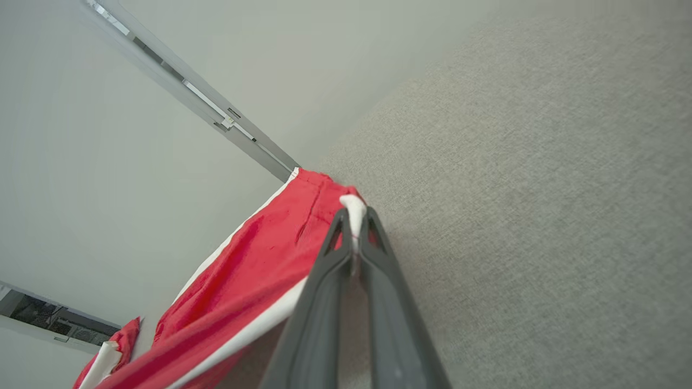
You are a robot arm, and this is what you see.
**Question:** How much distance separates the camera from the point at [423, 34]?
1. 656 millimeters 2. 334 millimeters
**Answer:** 1.

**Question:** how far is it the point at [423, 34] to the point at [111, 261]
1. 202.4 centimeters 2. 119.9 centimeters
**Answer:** 2.

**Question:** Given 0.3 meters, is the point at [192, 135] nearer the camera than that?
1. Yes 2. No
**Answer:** 2.

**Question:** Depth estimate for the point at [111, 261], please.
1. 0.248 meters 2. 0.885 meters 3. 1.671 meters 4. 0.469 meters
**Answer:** 2.

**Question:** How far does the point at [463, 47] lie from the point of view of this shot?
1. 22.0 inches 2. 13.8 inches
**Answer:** 2.

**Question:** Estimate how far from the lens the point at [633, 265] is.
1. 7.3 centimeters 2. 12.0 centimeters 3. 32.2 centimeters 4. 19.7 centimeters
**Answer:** 2.

